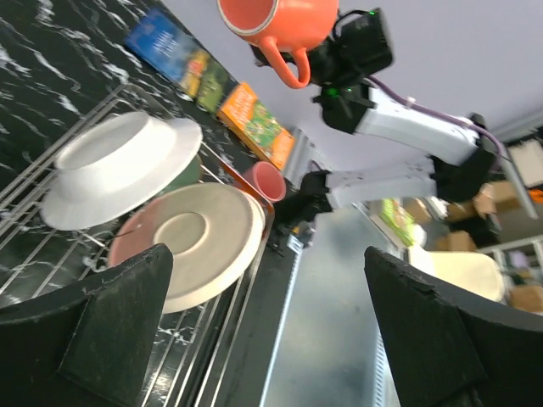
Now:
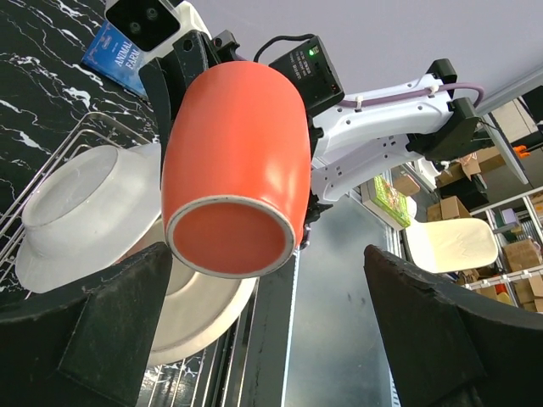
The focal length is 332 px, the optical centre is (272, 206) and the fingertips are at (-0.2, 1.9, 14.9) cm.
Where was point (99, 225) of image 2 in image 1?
[123, 176]
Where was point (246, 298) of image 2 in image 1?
[245, 265]
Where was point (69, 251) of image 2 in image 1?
[92, 195]
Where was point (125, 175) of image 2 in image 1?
[153, 137]
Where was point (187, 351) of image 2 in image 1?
[185, 304]
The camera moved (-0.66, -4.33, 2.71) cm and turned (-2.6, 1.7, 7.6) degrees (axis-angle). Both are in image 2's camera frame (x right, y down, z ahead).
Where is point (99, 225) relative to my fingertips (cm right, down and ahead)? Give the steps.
Match in image 1: (123, 176)
Lens distortion: small
Corrected for the turn = (123, 176) rotated by (2.6, -1.7, -7.6) degrees = (107, 181)
Disparity in y = 181 - 225 = -44 px
Pixels from centre = 181 - 206 = -25 px
Depth = (focal length * move down - pixels from centre * move ahead) / disparity = (332 * (-4.33) - (-25) * 2.71) / (-44) = (-1437.56 - (-67.75)) / (-44) = -1369.81 / (-44) = 31.1 cm
Right of the camera ~ -16.4 cm
Down from the camera ~ 1.8 cm
Offset = (right, down, depth) - fingertips = (-16.4, 1.8, 31.1) - (-0.2, 1.9, 14.9) = (-16.2, -0.1, 16.2) cm
Between the fingers? no
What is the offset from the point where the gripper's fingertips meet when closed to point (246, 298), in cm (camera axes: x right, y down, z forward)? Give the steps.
Match in image 1: (245, 265)
Lens distortion: small
Corrected for the turn = (245, 265) rotated by (2.6, -1.7, -7.6) degrees = (242, 253)
Disparity in y = 253 - 298 = -45 px
Pixels from centre = 253 - 206 = 47 px
Depth = (focal length * move down - pixels from centre * move ahead) / disparity = (332 * (-4.33) - 47 * 2.71) / (-45) = (-1437.56 - 127.37) / (-45) = -1564.93 / (-45) = 34.8 cm
Right of the camera = (x - centre x) * depth / focal length = (246 - 272) * 34.8 / 332 = -2.7 cm
Down from the camera = (y - centre y) * depth / focal length = (298 - 206) * 34.8 / 332 = 9.6 cm
Offset = (right, down, depth) - fingertips = (-2.7, 9.6, 34.8) - (-0.2, 1.9, 14.9) = (-2.5, 7.7, 19.9) cm
Between the fingers? no
